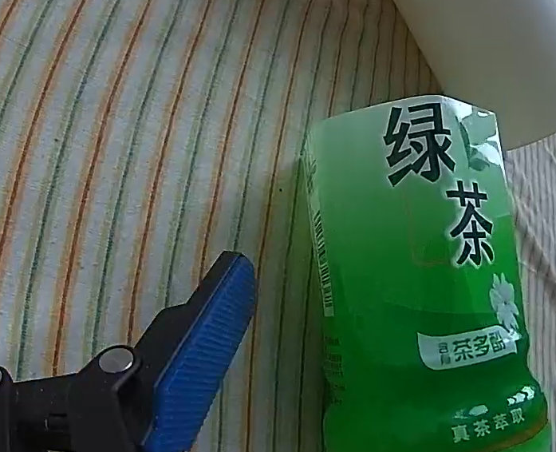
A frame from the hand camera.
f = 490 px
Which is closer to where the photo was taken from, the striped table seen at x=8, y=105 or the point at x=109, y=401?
The point at x=109, y=401.
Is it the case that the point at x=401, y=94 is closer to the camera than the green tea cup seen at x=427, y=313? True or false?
False.
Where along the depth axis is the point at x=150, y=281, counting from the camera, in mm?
125 millimeters.
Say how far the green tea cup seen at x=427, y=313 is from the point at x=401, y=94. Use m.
0.114 meters.
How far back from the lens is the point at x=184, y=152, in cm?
13.5 centimeters.
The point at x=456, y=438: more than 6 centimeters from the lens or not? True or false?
True.
